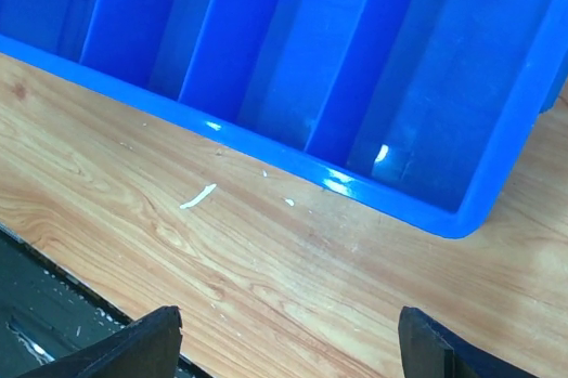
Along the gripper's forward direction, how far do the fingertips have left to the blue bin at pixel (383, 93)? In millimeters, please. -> Still 166 mm.
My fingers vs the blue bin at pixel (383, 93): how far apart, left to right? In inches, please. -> About 2.0 in to the right.
